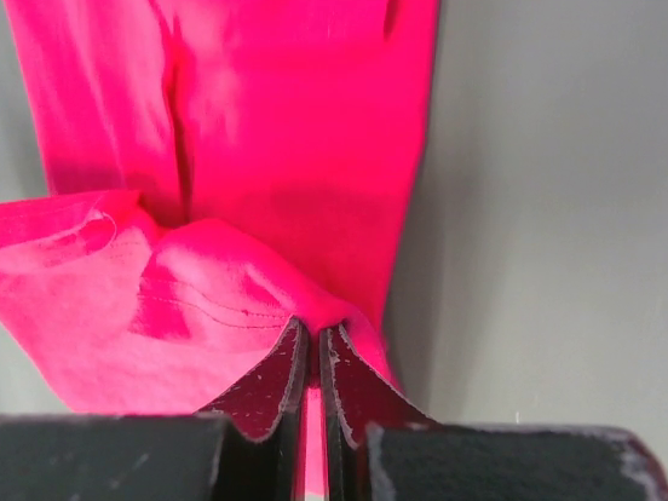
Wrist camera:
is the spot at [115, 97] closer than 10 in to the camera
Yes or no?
Yes.
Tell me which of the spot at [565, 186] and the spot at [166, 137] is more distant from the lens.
spot at [166, 137]
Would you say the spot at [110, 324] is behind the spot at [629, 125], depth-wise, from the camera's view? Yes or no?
Yes.
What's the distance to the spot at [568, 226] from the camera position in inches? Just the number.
6.9
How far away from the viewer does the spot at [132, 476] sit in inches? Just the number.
1.2
